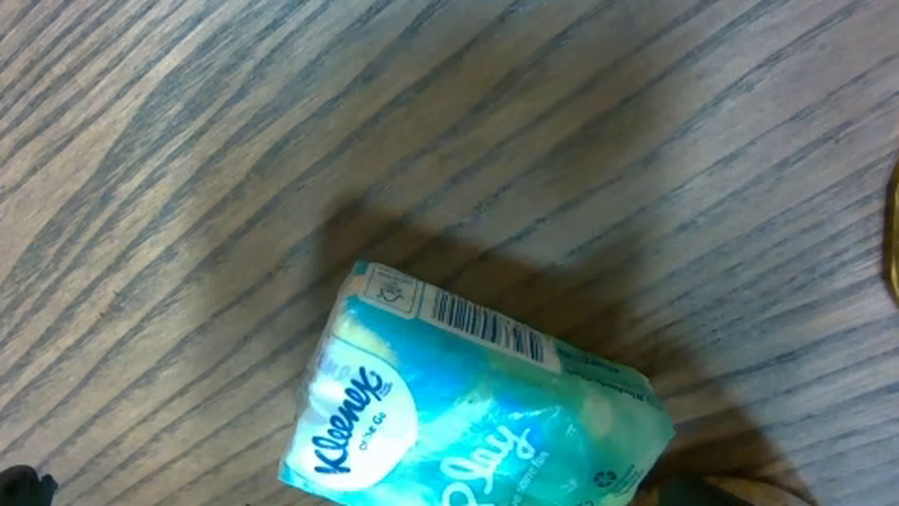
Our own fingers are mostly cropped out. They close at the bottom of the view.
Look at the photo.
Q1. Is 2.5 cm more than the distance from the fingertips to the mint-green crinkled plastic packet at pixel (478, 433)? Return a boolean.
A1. false

